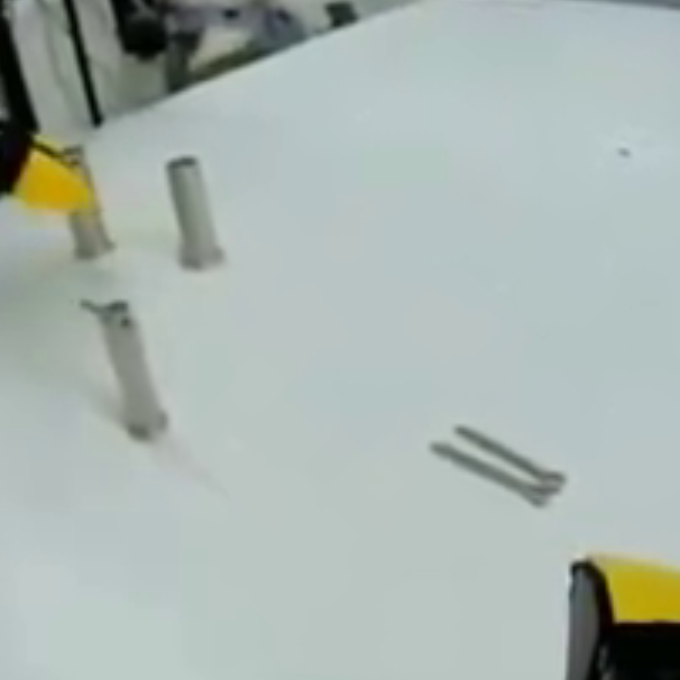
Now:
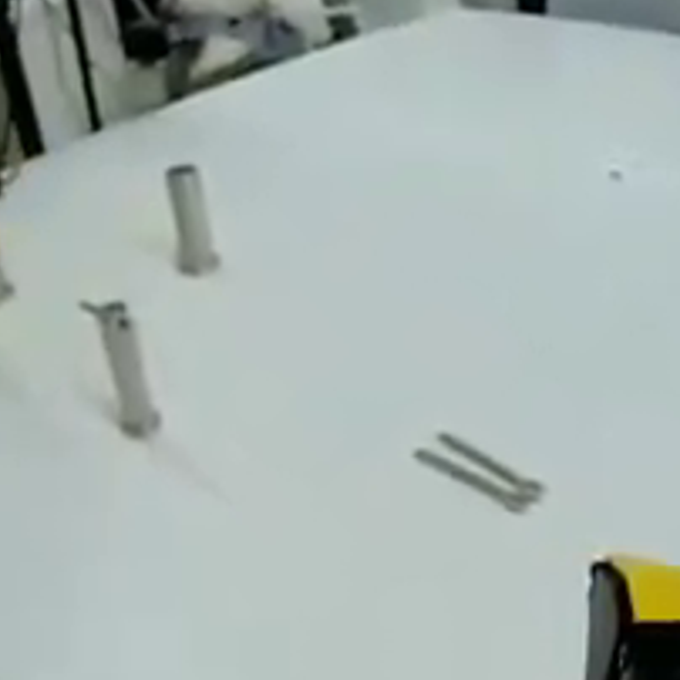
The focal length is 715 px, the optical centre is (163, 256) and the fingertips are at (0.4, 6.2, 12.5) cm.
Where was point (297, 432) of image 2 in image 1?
[306, 427]
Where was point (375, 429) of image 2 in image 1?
[384, 421]
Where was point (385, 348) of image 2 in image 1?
[394, 337]
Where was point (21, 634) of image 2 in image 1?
[31, 643]
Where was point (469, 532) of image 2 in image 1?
[482, 526]
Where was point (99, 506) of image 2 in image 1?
[104, 507]
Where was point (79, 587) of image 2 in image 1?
[87, 594]
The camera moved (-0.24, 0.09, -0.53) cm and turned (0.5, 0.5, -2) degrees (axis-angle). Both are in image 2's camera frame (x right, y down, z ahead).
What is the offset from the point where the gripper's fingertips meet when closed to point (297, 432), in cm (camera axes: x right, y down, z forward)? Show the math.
In image 1: (306, 427)
Lens distortion: small
Without the rotation = (306, 427) rotated by (-0.5, -0.5, 2) degrees = (294, 438)
Shift in y = 438 - 432 = 6 px, too small to triangulate
Depth by eye ≈ 29.6 cm
Right of the camera ≈ 5.7 cm
Down from the camera ≈ 7.6 cm
Offset = (right, down, depth) - fingertips = (5.7, 7.6, 29.6) - (0.4, 6.2, 12.5) = (5.3, 1.4, 17.1) cm
Between the fingers? no
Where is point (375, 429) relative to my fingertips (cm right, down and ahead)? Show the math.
In image 1: (384, 421)
Lens distortion: too large to triangulate
Depth by eye ≈ 28.8 cm
Right of the camera ≈ 9.0 cm
Down from the camera ≈ 7.3 cm
Offset = (right, down, depth) - fingertips = (9.0, 7.3, 28.8) - (0.4, 6.2, 12.5) = (8.6, 1.1, 16.3) cm
Between the fingers? no
